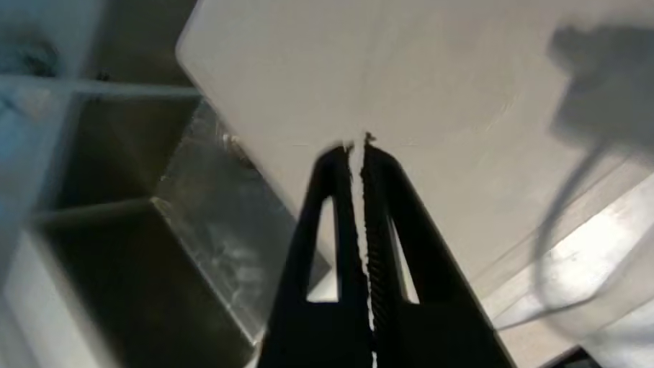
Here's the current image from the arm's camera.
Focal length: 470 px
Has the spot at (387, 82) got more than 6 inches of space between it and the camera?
Yes
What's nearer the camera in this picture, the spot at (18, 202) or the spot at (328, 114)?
The spot at (328, 114)
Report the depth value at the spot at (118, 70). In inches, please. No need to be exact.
Roughly 24 inches
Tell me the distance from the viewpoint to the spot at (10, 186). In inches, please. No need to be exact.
Roughly 29 inches
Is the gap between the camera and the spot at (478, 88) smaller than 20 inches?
Yes
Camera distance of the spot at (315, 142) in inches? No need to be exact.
Roughly 14 inches
